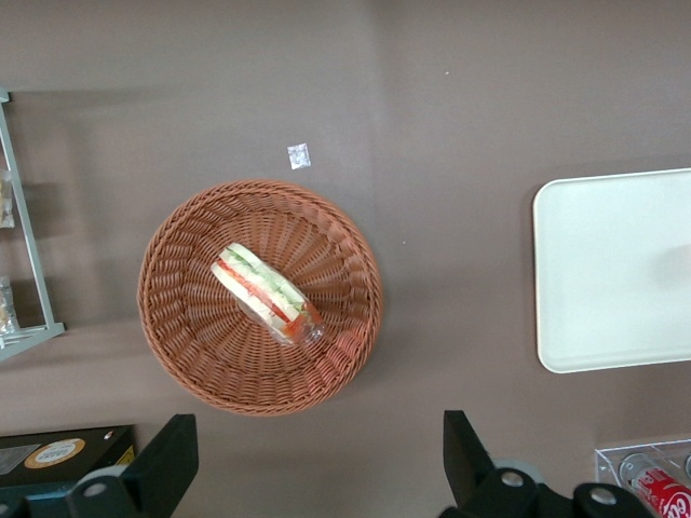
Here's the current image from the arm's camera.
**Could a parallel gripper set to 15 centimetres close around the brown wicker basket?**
no

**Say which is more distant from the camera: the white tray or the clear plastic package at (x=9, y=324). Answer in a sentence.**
Seen from the camera, of the white tray and the clear plastic package at (x=9, y=324) the further one is the white tray.

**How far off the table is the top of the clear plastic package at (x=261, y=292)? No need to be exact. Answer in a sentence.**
The top of the clear plastic package at (x=261, y=292) is 13 centimetres above the table.

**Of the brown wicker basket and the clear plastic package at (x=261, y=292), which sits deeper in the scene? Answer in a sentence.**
Ranking the brown wicker basket and the clear plastic package at (x=261, y=292) by depth, the farther comes out as the brown wicker basket.

